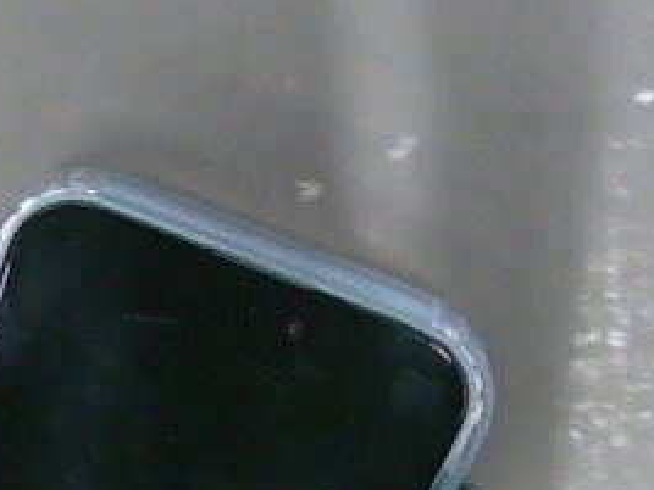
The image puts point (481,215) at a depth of 141 millimeters.
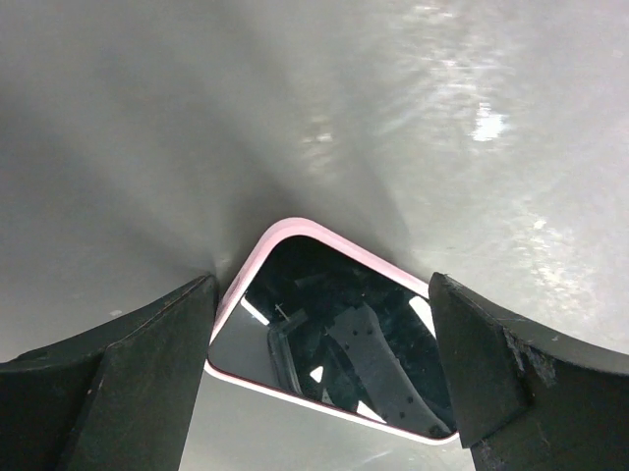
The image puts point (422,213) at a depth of 155 millimeters.
